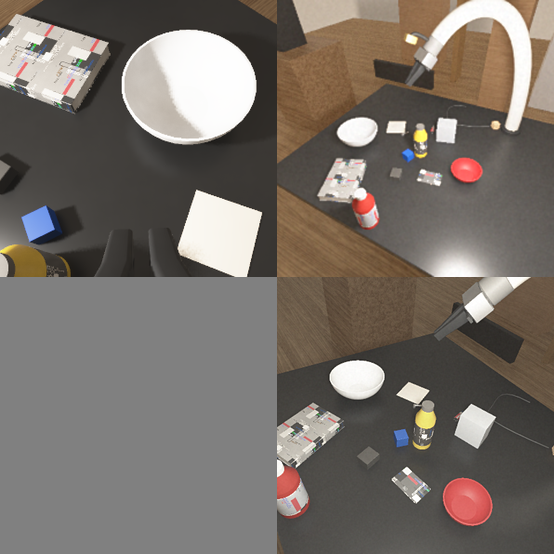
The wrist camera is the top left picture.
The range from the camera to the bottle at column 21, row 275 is 268 millimeters.
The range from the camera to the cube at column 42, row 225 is 375 millimeters.
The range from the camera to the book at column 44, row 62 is 489 millimeters.
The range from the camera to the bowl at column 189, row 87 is 478 millimeters.
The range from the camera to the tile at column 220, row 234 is 386 millimeters.
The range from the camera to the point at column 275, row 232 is 385 millimeters.
